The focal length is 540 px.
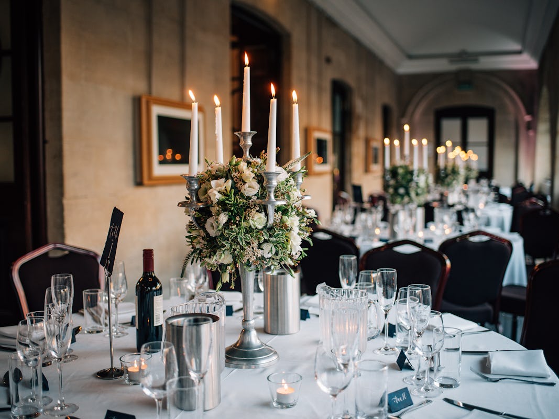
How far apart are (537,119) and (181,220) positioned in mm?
12319

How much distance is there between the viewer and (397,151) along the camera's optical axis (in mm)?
5321

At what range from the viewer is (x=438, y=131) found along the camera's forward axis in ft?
54.1

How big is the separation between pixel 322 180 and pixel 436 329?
8118 millimetres

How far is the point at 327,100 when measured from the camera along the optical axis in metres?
10.1

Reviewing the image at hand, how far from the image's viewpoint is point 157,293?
1.88 metres

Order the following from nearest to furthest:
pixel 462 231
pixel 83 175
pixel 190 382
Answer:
pixel 190 382, pixel 83 175, pixel 462 231

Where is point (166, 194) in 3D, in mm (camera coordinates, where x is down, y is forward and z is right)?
(-147, 5371, -1114)

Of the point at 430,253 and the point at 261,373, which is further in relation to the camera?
the point at 430,253

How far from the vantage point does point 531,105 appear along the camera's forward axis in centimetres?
1554

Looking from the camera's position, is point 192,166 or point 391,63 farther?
point 391,63

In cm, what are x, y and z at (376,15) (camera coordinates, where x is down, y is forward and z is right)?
(-411, 1149, 207)

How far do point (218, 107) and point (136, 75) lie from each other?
327 centimetres

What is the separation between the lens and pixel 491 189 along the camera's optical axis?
12.7 m

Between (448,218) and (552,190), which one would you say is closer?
(448,218)

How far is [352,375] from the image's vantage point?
1.34 meters

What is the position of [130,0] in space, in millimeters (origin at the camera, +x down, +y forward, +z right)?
(-1837, 4792, -1305)

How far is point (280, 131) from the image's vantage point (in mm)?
8462

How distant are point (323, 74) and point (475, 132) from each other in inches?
325

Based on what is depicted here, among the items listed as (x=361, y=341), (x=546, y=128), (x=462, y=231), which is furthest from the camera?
(x=546, y=128)

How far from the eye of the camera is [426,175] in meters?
4.97

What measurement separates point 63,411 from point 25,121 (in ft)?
10.5

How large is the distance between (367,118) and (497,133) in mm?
5279
